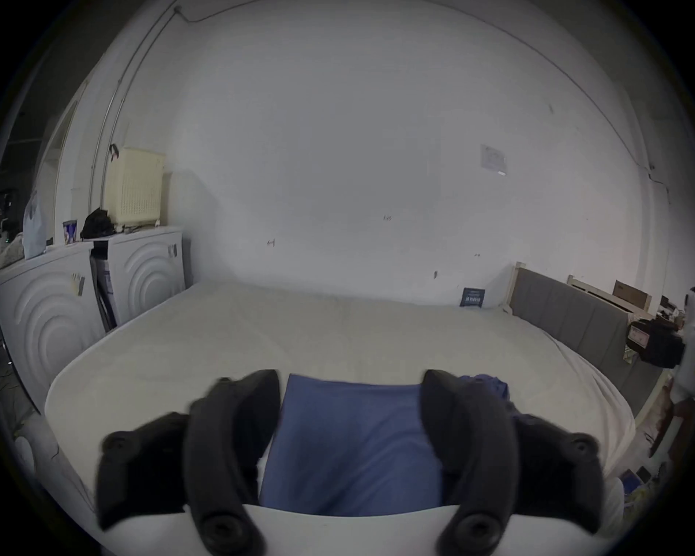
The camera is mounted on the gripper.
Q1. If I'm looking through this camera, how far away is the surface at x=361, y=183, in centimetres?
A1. About 105.9 centimetres.

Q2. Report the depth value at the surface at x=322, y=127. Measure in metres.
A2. Roughly 0.978 metres from the viewpoint.

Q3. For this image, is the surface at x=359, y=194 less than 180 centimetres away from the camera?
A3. yes

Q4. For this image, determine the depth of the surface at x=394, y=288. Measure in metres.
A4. The surface at x=394, y=288 sits about 1.200 metres away.

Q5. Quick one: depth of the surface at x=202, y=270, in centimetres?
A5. Approximately 120.2 centimetres.

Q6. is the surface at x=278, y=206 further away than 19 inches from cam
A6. yes

